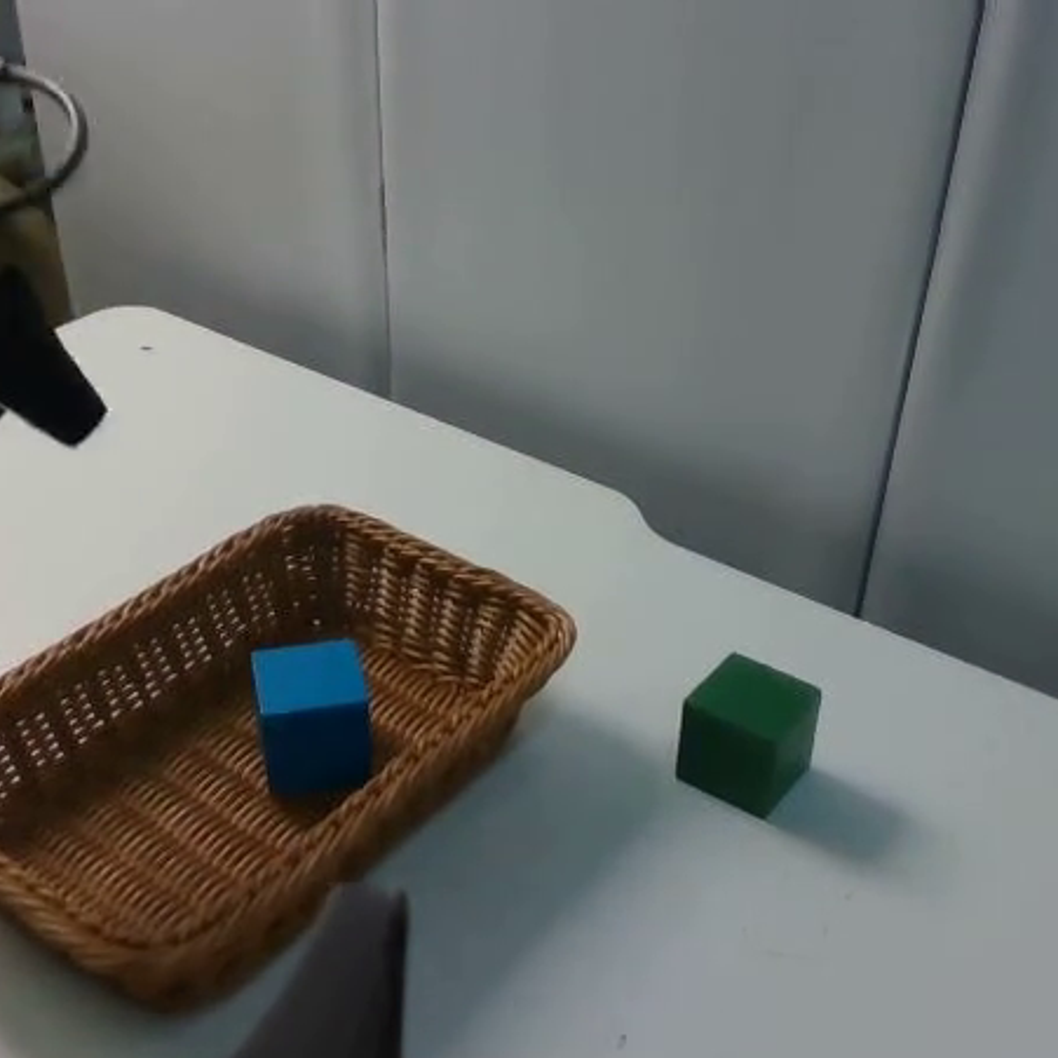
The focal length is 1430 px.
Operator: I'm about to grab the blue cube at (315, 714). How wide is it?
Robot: Around 2.1 inches
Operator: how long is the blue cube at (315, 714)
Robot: Around 2.9 inches
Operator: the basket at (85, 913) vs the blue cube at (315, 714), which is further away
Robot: The blue cube
